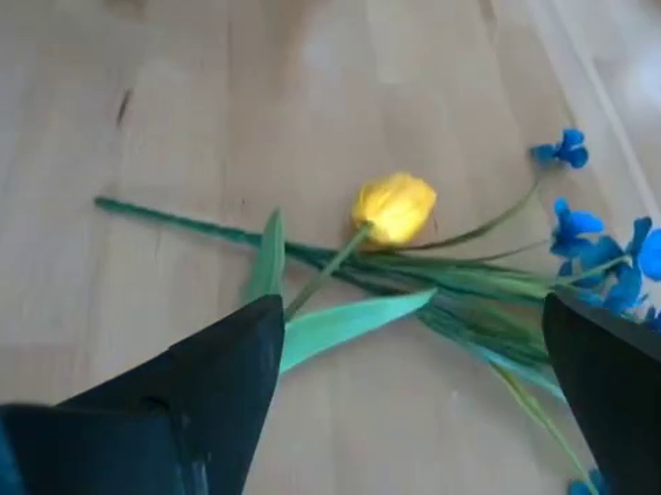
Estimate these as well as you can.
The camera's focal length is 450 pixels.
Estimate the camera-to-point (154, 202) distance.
About 21.9 cm
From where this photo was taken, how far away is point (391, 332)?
About 21.0 cm
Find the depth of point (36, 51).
About 24.7 cm
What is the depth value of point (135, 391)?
About 6.5 cm
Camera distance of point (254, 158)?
About 24.1 cm
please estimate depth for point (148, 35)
About 26.7 cm
